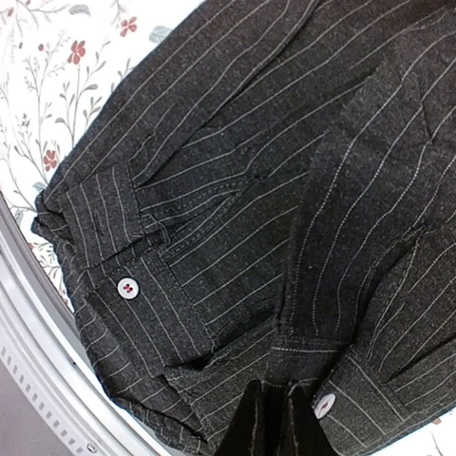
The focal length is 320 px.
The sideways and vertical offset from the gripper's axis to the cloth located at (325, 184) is 1 inch to the right and 2 inches up.
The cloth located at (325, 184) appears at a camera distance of 5 inches.
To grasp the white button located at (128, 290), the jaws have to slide left.
